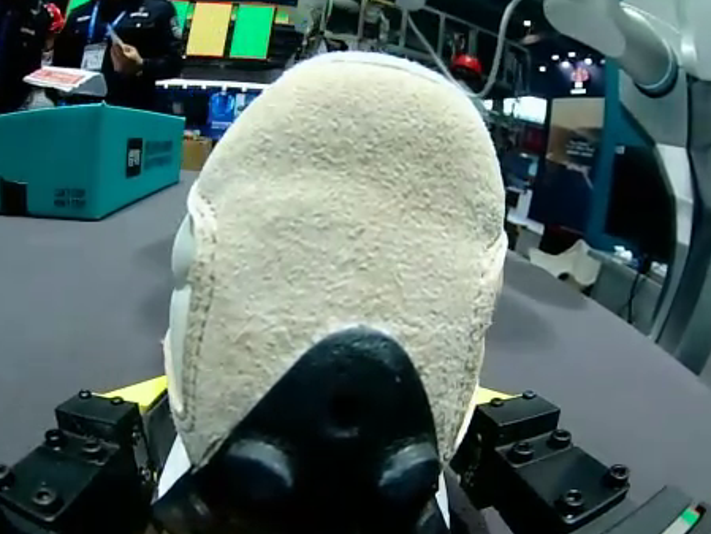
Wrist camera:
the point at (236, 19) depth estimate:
380.4cm
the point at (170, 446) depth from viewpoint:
7.9cm
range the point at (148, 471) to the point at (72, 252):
26.1cm
